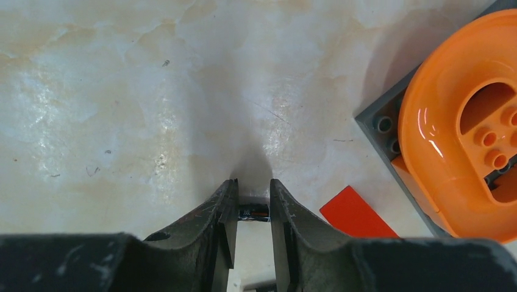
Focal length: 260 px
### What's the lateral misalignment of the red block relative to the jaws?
right 6.0 centimeters

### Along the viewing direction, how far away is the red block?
16.5 centimeters

